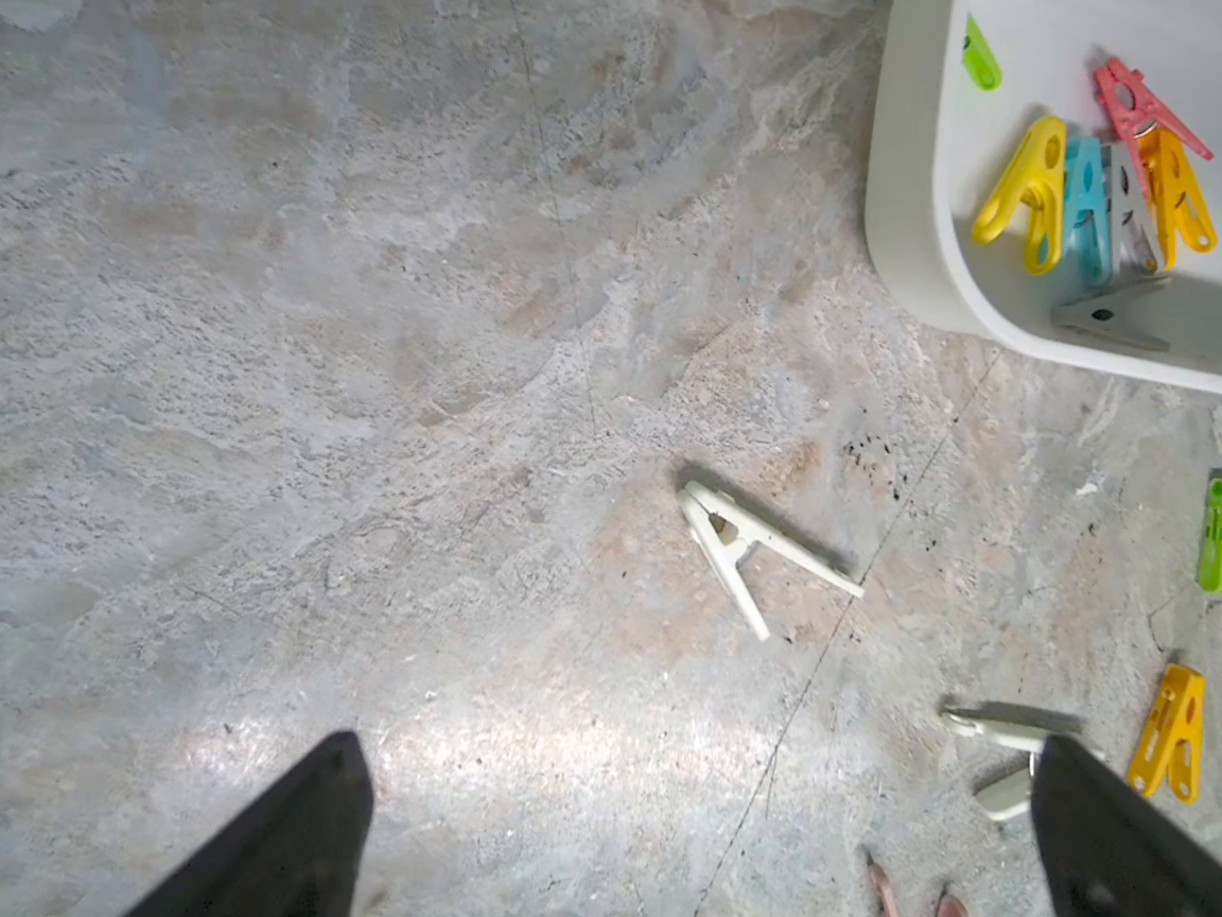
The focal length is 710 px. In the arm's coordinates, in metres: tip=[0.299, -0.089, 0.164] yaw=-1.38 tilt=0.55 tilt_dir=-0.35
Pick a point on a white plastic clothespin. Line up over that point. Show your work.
White plastic clothespin: pixel (726, 528)
Going straight down, the gripper lands at: (564, 511)
Error right in the picture ≈ 0.058 m
Error up in the picture ≈ -0.010 m
Picture right, in the arm's axes = (cos(yaw), sin(yaw)) = (cos(-1.38), sin(-1.38)) = (0.190, -0.982)
Picture up, in the arm's axes = (-sin(yaw), cos(yaw)) = (0.982, 0.190)
Move = error right · picture right + error up · picture up = 0.058 · (0.190, -0.982) + (-0.010) · (0.982, 0.190) = (0.001, -0.059) m
Goal = tip + move = (0.299, -0.089) + (0.001, -0.059) = (0.300, -0.148) m
Length of the move = √(0.001² + (-0.059)²) = 0.059 m
Already lined up (within 0.02 m)? 0.059 ≥ 0.02, so no
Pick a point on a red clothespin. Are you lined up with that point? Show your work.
Red clothespin: pixel (1114, 76)
Going straight down, the gripper lands at: (564, 511)
Error right in the picture ≈ 0.226 m
Error up in the picture ≈ 0.156 m
Picture right, in the arm's axes = (cos(yaw), sin(yaw)) = (cos(-1.38), sin(-1.38)) = (0.190, -0.982)
Picture up, in the arm's axes = (-sin(yaw), cos(yaw)) = (0.982, 0.190)
Move = error right · picture right + error up · picture up = 0.226 · (0.190, -0.982) + 0.156 · (0.982, 0.190) = (0.196, -0.192) m
Goal = tip + move = (0.299, -0.089) + (0.196, -0.192) = (0.495, -0.281) m
Length of the move = √(0.196² + (-0.192)²) = 0.274 m
Lined up (within 0.02 m)? 0.274 ≥ 0.02, so no
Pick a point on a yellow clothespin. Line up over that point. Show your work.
Yellow clothespin: pixel (1171, 740)
Going straight down, the gripper lands at: (564, 511)
Error right in the picture ≈ 0.261 m
Error up in the picture ≈ -0.110 m
Picture right, in the arm's axes = (cos(yaw), sin(yaw)) = (cos(-1.38), sin(-1.38)) = (0.190, -0.982)
Picture up, in the arm's axes = (-sin(yaw), cos(yaw)) = (0.982, 0.190)
Move = error right · picture right + error up · picture up = 0.261 · (0.190, -0.982) + (-0.110) · (0.982, 0.190) = (-0.058, -0.277) m
Goal = tip + move = (0.299, -0.089) + (-0.058, -0.277) = (0.241, -0.366) m
Length of the move = √((-0.058)² + (-0.277)²) = 0.283 m
Already lined up (within 0.02 m)? 0.283 ≥ 0.02, so no
